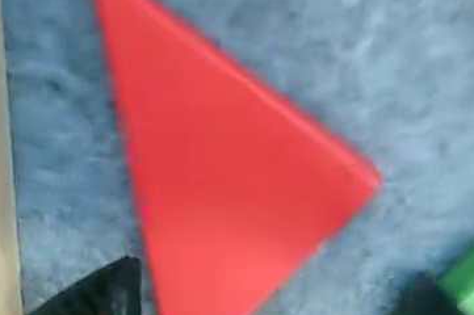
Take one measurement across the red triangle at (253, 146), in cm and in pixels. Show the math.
Physical size ≈ 3.9 cm
Opposite edges: (130, 173), (329, 131)
Apparent size = √((329 - 130)² + (173 - 131)²) = 203 px
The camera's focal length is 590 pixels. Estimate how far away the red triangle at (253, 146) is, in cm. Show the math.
Distance = focal length × physical size / apparent size = 590 × 3.9 / 203 = 11.3 cm
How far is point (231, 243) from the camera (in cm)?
12.1
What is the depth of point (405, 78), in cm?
11.4
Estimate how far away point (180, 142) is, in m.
0.11
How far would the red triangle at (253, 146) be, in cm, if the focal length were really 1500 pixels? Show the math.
Distance = focal length × physical size / apparent size = 1500 × 3.9 / 203 = 28.8 cm
